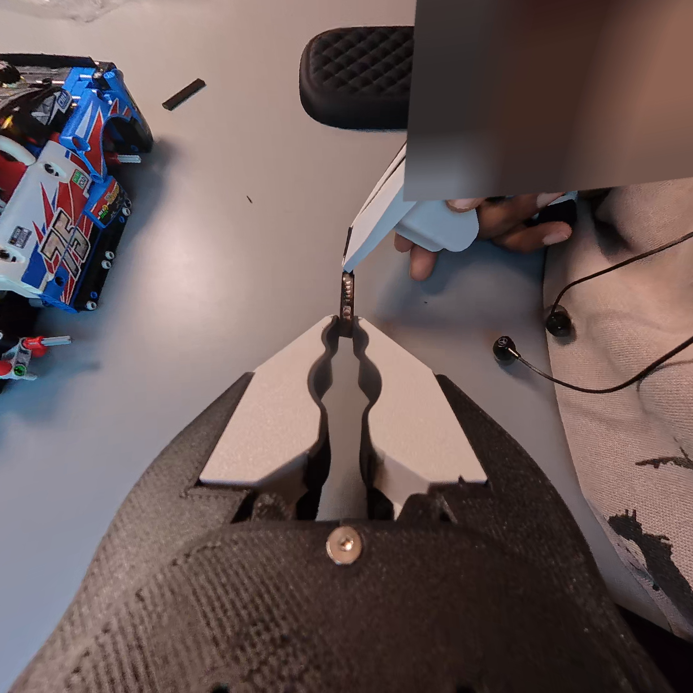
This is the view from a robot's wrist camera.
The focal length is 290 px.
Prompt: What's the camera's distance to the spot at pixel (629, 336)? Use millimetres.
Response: Estimated at 140 millimetres.

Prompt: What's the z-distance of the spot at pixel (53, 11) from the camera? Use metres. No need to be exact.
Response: 0.32 metres from the camera.

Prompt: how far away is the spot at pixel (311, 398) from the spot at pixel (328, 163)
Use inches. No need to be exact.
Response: 9 inches or so.

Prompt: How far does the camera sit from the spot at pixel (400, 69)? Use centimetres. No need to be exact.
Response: Depth: 26 centimetres.

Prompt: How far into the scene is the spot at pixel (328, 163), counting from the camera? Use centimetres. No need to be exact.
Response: That's 25 centimetres.

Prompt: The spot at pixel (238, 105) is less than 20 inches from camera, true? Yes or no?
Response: Yes.

